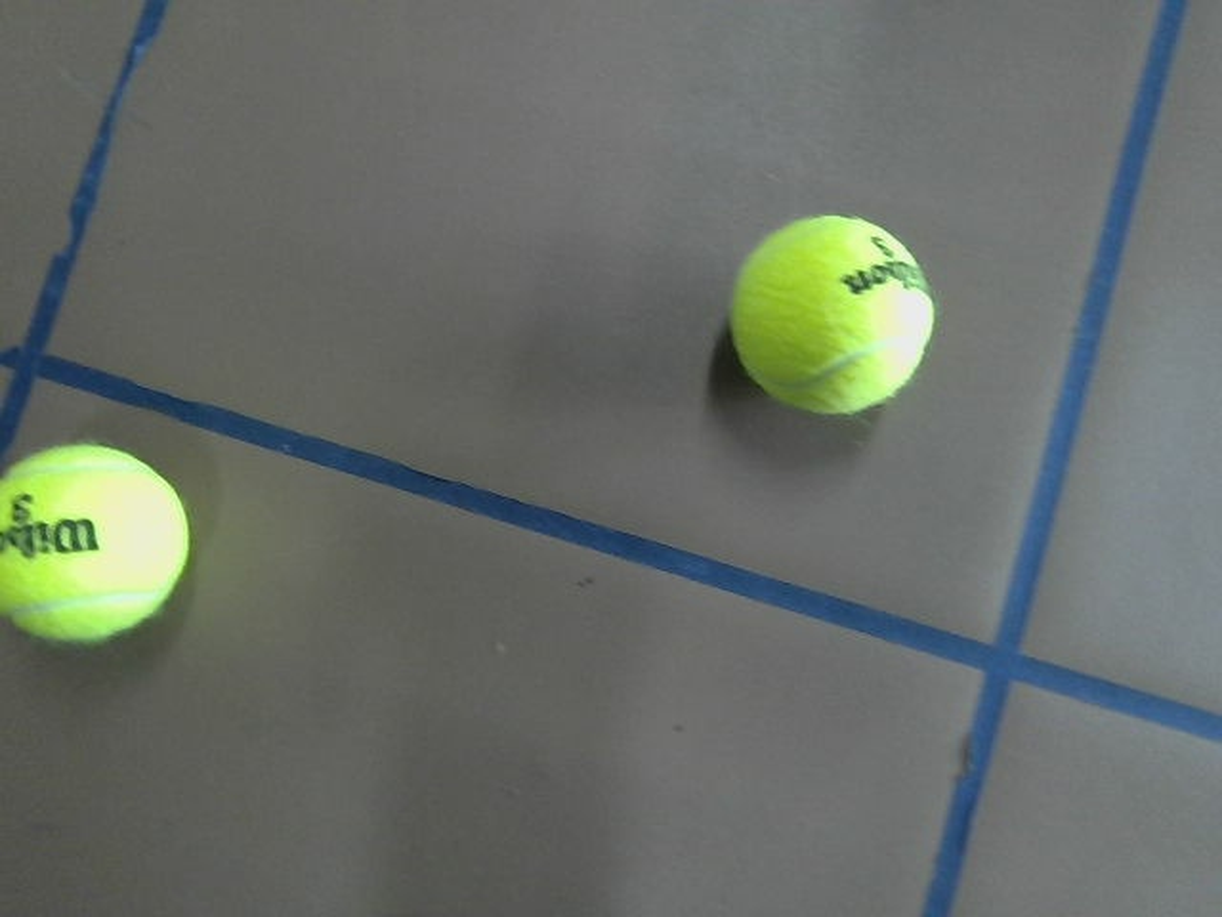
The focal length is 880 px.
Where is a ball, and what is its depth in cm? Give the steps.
Location: (833, 304)
Edges: (732, 315), (932, 315)
Apparent span = 932 - 732 = 200 px
Actual span ≈ 6.6 cm
Depth = focal length · actual span / apparent span = 880 · 6.6 / 200 = 29.0 cm
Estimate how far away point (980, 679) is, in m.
0.335
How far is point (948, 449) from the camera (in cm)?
34.2
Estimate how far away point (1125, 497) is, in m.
0.338
